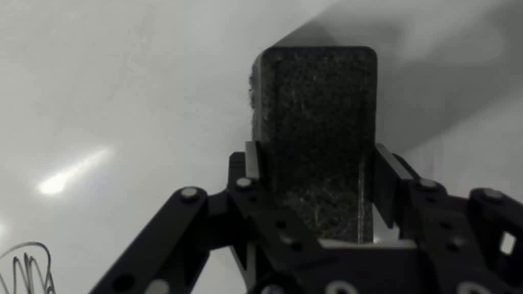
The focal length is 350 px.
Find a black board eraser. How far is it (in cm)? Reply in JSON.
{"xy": [318, 100], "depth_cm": 14.5}
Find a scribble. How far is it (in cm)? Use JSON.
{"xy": [27, 273], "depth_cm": 17.9}
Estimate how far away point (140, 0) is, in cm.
16.7
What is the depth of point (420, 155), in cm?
18.1
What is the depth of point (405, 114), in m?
0.178
